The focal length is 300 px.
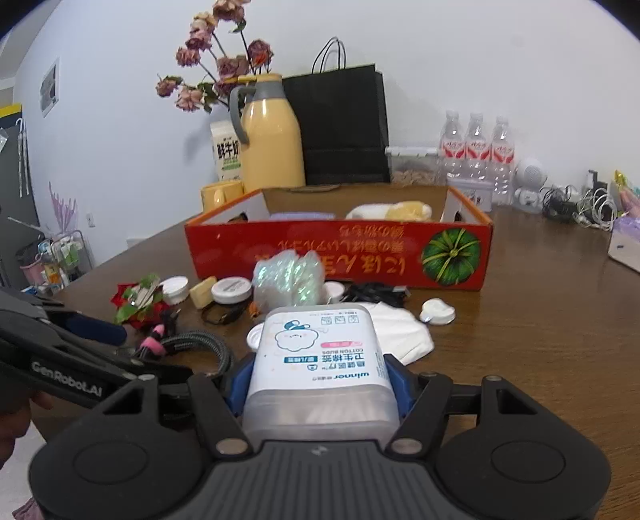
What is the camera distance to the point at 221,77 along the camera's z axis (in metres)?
0.53

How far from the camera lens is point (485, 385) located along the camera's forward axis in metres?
0.08

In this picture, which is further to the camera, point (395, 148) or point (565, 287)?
point (395, 148)

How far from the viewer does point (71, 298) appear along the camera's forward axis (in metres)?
0.34

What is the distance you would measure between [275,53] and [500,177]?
69.1 centimetres

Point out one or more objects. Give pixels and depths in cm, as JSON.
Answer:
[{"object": "white cotton bud box", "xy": [317, 360], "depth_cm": 10.7}]

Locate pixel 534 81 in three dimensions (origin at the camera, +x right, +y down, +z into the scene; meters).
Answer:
(0.527, -0.513, 0.450)

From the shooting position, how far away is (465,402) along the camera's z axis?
8.4 cm

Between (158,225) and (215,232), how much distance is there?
1015 millimetres

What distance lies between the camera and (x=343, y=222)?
267 millimetres

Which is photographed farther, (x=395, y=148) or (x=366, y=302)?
(x=395, y=148)

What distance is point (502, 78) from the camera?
1.596 ft

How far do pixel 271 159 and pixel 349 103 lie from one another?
0.22m

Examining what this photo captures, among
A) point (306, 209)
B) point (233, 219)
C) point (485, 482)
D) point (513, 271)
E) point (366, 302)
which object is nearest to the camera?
point (485, 482)

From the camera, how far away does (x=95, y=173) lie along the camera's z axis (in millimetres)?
1123

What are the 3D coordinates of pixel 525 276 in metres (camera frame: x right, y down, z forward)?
(0.242, -0.015, 0.293)

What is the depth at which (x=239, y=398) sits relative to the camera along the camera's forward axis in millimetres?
95

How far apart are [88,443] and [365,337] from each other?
102 mm
